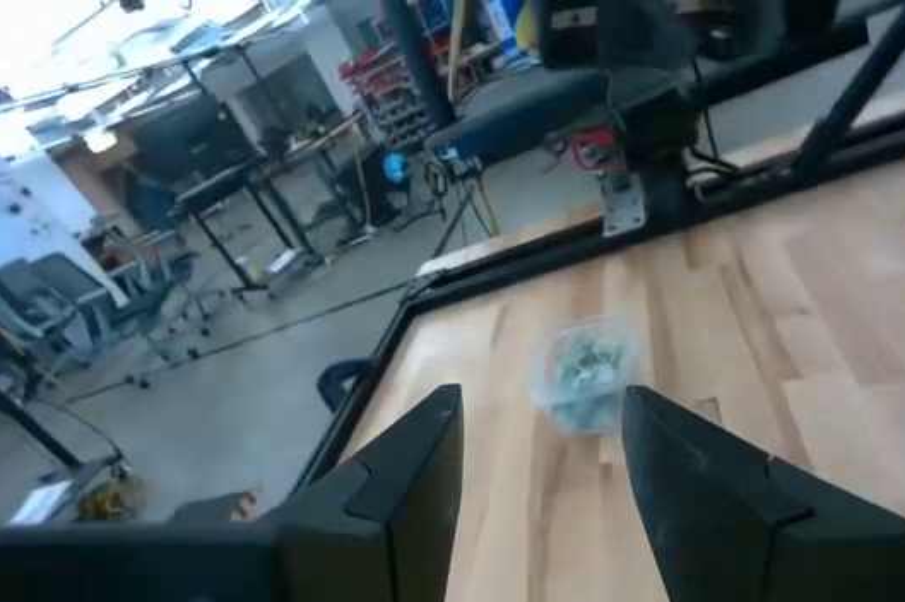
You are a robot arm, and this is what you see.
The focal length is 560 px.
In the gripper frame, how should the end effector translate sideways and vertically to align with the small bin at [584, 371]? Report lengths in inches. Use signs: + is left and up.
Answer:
(-2.2, -4.9)
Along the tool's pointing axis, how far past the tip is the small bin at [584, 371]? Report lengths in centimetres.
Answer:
27.4
